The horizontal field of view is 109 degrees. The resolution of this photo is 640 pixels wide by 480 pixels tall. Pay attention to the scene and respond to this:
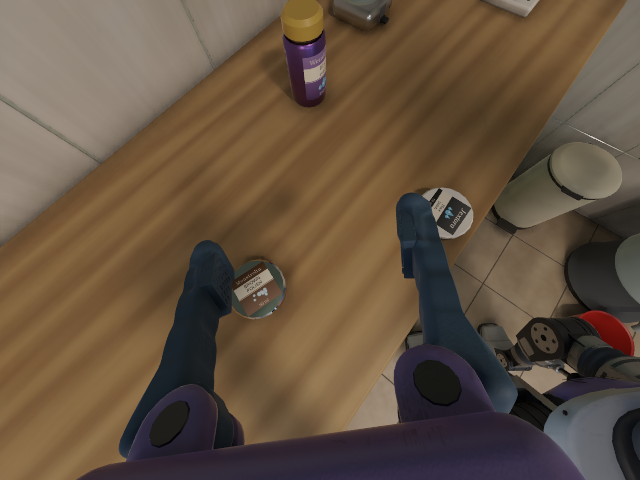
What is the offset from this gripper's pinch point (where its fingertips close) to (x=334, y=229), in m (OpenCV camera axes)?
(0.027, -0.013, 0.181)

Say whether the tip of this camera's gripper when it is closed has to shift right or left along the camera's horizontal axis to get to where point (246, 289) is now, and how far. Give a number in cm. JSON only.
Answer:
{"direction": "left", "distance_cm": 8.2}

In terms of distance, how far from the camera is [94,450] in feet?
0.826

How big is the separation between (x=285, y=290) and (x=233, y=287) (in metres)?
0.063

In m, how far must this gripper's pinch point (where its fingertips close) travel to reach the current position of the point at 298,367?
0.203

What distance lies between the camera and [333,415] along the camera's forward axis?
0.830 ft

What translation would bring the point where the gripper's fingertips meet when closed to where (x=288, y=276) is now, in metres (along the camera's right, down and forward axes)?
(-0.035, 0.050, 0.164)

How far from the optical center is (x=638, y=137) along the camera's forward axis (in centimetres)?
85.0

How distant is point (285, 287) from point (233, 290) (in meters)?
0.063

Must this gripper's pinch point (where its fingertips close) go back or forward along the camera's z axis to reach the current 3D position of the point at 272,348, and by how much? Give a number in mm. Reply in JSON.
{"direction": "forward", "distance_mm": 140}

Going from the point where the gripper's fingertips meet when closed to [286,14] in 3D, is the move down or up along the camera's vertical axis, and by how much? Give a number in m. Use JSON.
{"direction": "up", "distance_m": 0.270}

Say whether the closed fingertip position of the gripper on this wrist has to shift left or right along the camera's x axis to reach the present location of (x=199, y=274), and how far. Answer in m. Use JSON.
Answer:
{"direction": "left", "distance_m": 0.052}

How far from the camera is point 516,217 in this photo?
1.113 metres

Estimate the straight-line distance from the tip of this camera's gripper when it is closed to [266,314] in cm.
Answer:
16.8

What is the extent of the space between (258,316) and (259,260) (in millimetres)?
67

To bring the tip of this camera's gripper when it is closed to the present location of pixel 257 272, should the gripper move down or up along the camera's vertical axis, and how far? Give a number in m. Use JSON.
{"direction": "down", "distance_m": 0.042}

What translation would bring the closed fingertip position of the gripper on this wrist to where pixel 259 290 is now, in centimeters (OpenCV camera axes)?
(-6.6, 6.3, 13.8)

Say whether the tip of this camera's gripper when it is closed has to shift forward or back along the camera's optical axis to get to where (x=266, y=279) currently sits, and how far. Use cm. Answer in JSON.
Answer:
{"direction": "forward", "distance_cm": 14.2}

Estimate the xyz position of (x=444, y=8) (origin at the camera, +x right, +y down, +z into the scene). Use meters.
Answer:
(0.241, -0.448, 0.440)

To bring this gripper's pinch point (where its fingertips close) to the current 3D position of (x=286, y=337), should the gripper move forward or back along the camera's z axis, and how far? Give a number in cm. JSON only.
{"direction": "forward", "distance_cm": 14.3}
